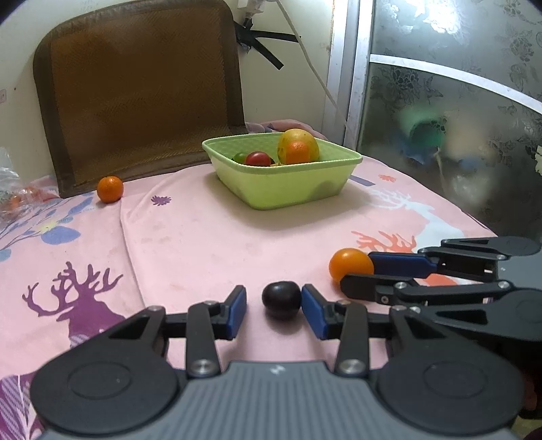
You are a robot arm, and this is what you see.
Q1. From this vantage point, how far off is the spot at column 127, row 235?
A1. 21.3 centimetres

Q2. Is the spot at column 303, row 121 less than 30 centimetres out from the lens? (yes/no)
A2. no

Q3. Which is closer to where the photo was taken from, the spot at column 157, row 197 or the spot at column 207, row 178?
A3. the spot at column 157, row 197

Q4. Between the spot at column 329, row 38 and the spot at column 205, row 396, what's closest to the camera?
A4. the spot at column 205, row 396

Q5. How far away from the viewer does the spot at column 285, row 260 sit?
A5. 20.4 centimetres

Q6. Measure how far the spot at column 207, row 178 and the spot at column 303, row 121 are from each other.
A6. 36.3 centimetres

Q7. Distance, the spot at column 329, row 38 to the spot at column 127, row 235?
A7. 63.9 centimetres

